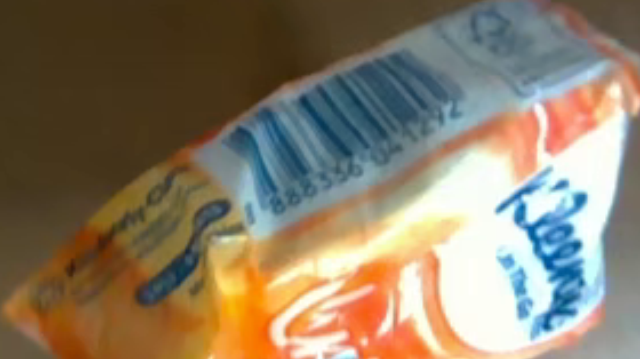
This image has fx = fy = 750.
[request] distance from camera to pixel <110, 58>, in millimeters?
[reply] 140 mm.
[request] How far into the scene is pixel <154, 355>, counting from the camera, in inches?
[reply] 2.9 in.
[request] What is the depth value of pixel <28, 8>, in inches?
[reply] 5.3 in.
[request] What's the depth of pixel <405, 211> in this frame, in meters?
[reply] 0.085 m.
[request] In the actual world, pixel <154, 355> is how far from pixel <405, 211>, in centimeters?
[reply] 3.1 cm.
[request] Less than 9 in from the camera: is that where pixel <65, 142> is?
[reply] Yes.
